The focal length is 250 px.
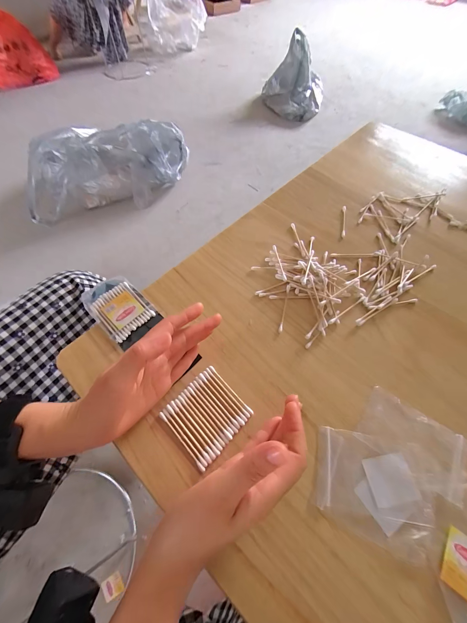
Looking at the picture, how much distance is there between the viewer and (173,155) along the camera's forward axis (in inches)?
47.92

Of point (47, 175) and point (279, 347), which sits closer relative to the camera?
point (279, 347)

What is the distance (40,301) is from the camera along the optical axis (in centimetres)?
35.7

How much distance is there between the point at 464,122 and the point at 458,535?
2.26 metres

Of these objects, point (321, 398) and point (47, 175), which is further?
point (47, 175)

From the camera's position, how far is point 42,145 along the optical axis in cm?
119.5

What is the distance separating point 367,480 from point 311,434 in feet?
0.20

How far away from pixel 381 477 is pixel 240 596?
0.514 ft

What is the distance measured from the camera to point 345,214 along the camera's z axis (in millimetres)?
401

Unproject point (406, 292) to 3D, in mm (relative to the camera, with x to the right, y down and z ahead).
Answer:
(229, -25, 336)

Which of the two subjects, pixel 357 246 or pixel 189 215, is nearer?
pixel 357 246

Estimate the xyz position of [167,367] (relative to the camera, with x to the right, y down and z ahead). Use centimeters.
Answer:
(-6.7, 5.7, 25.8)

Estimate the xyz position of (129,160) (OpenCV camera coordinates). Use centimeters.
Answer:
(-46.8, -67.9, 113.6)

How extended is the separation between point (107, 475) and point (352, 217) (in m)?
0.79

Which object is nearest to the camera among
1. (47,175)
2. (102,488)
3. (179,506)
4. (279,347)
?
(179,506)

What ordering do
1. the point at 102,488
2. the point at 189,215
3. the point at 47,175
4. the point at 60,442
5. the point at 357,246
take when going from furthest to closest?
the point at 47,175
the point at 189,215
the point at 102,488
the point at 357,246
the point at 60,442

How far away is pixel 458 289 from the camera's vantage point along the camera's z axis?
1.122 feet

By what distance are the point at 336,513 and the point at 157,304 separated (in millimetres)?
291

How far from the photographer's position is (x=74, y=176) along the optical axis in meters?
1.14

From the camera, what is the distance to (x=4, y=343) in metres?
0.32

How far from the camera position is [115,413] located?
0.20 m

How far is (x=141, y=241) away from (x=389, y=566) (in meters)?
1.13

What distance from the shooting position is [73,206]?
3.810 feet
